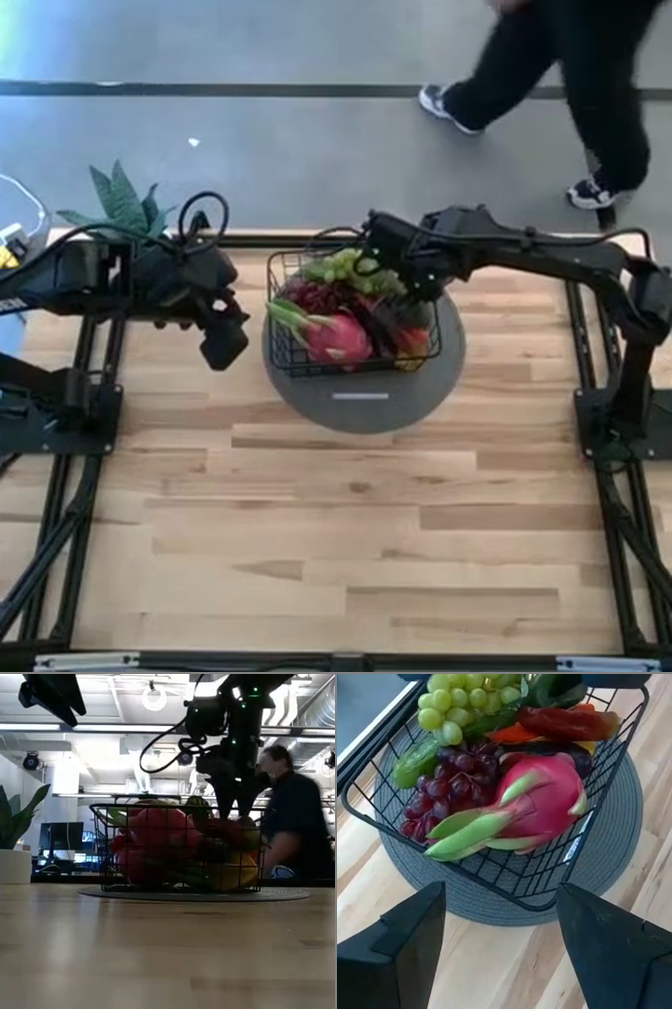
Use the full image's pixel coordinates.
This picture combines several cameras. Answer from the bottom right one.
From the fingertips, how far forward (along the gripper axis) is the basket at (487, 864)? 257mm ahead.
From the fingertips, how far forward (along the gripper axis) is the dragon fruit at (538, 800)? 167mm ahead.
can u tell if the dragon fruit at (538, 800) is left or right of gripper I'm going with right.
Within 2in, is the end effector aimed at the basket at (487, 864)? no
